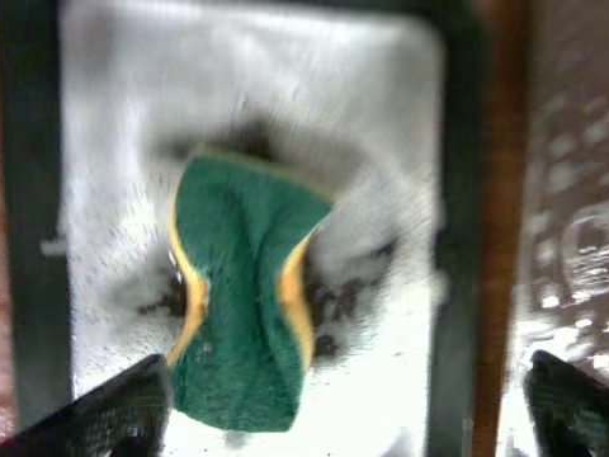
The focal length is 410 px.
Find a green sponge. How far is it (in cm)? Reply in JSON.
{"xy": [246, 211], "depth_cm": 17.1}
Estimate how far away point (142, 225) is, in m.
0.19
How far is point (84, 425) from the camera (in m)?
0.07
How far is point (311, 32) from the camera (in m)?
0.20
